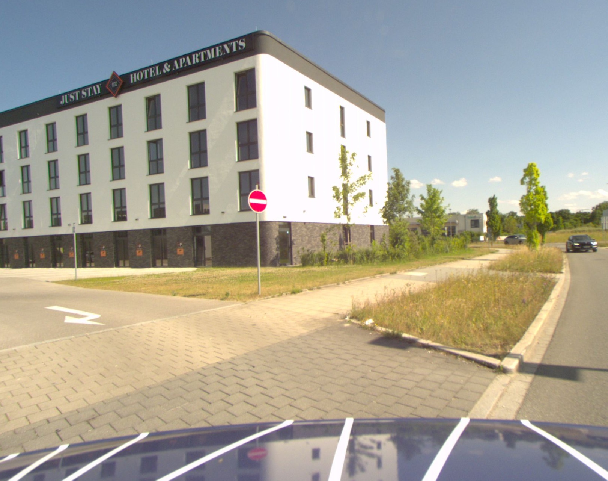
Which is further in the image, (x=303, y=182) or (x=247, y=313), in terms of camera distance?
(x=303, y=182)

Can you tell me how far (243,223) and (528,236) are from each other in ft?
59.3

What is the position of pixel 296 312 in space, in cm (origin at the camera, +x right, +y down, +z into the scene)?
(-10, 157, 753)

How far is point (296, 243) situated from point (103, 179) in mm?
16961

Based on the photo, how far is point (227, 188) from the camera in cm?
2309

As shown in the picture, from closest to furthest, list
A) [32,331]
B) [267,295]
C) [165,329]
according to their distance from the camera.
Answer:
[165,329] → [32,331] → [267,295]

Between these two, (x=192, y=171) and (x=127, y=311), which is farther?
(x=192, y=171)

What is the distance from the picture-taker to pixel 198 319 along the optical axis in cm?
741

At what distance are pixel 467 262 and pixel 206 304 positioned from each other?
18155 millimetres

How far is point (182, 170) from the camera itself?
25.1 meters

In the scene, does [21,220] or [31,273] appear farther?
[21,220]

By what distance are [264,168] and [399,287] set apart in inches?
521

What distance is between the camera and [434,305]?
287 inches

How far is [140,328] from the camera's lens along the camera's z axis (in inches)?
273

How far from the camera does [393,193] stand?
23925 millimetres

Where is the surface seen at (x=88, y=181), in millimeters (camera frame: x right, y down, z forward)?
(-17331, -4787, 30927)

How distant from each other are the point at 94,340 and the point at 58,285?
1498 cm

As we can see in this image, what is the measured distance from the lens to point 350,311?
7.64 m

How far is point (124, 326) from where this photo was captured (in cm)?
721

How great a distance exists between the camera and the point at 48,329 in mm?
7572

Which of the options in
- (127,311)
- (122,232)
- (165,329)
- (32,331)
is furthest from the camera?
(122,232)

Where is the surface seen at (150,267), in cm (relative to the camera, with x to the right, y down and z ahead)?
(-1097, 204, 2689)

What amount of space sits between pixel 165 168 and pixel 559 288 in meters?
24.8
